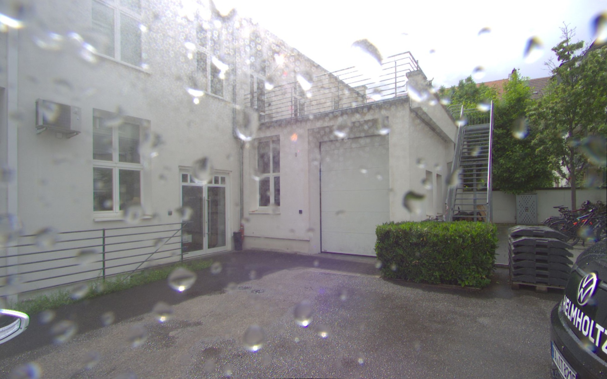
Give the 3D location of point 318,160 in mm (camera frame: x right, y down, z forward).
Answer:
(475, -1046, 9791)

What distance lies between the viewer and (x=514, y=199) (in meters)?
15.9

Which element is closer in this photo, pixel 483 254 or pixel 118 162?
pixel 483 254

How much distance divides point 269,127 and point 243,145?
1.17 meters

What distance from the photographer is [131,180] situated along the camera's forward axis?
9803 millimetres

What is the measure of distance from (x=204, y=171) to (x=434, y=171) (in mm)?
7415

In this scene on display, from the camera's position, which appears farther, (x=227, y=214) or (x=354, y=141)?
(x=227, y=214)

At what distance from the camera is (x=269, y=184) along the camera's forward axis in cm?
1227

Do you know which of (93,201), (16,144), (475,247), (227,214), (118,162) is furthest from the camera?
(227,214)

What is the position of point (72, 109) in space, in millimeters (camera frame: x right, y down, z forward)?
(-4677, -1677, 6282)

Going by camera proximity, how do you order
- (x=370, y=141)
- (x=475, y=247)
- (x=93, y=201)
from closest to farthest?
(x=475, y=247) → (x=93, y=201) → (x=370, y=141)

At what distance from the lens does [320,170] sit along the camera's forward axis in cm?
981

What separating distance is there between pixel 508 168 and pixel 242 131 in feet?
43.4

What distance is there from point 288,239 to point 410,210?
12.6 feet

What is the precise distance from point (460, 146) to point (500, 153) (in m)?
4.50

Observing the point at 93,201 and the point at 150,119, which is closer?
the point at 93,201

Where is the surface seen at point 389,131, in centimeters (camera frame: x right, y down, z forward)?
(221, -157, 798)

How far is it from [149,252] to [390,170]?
263 inches

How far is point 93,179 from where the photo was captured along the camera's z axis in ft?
22.6

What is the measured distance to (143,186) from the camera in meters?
8.25

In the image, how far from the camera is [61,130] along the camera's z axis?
626 cm

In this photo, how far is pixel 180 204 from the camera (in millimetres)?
8795

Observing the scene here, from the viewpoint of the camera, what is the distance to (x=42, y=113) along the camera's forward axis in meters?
5.84
